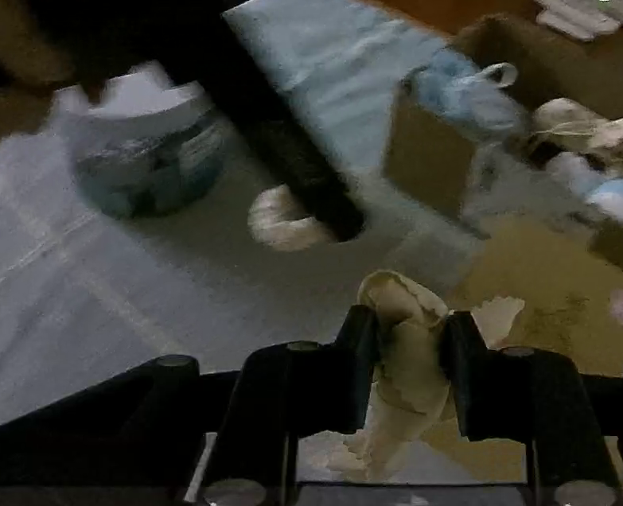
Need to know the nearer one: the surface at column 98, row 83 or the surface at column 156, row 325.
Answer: The surface at column 98, row 83.
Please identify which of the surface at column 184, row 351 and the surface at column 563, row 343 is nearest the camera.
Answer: The surface at column 563, row 343.
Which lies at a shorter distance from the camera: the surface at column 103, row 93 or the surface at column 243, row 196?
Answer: The surface at column 103, row 93.
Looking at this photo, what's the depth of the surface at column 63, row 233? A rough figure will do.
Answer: 32 cm.
